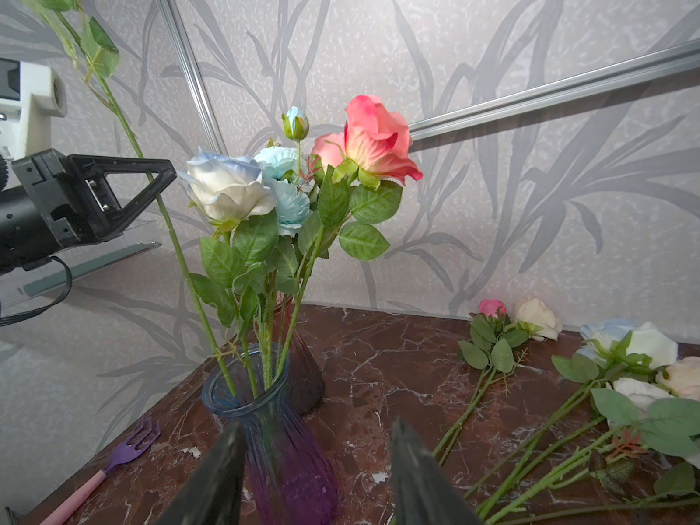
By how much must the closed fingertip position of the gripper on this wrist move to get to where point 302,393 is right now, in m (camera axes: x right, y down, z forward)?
(-0.076, 0.170, 0.428)

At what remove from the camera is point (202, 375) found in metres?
0.68

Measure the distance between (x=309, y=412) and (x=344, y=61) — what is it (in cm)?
65.4

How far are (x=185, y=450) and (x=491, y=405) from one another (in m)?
0.54

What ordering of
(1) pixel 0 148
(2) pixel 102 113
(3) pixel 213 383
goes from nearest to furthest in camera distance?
(1) pixel 0 148 → (3) pixel 213 383 → (2) pixel 102 113

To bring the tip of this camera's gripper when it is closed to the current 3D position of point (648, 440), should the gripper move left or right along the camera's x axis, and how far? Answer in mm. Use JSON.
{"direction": "right", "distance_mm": 340}

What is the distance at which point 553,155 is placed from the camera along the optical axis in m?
0.54

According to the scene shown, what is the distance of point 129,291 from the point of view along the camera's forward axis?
655 millimetres

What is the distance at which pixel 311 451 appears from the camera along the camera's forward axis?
0.38m

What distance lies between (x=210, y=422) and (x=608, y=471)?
60.5cm

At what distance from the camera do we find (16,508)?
0.48m

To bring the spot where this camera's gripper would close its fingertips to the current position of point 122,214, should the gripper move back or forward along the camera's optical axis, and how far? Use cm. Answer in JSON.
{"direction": "forward", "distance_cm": 14.9}

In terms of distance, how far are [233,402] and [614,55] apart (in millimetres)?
664

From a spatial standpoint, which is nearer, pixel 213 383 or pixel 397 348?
pixel 213 383

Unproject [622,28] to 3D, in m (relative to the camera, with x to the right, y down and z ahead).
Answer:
(0.357, -0.292, 0.446)

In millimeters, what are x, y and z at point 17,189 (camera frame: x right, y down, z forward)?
(-267, -56, 205)

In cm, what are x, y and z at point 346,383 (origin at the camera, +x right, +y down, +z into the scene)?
(-1.1, 22.5, 58.5)

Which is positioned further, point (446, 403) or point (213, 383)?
point (446, 403)

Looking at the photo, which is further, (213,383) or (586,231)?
(586,231)

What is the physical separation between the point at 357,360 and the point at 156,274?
0.55m

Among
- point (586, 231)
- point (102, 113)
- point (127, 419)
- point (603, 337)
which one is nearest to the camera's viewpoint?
point (603, 337)

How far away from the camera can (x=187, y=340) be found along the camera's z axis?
2.555 feet

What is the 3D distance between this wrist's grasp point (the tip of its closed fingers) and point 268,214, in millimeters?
204

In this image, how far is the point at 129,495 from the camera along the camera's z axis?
45.2 cm

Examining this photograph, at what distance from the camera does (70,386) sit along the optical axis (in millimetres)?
558

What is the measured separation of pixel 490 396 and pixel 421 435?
0.13 m

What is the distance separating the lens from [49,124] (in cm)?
22.8
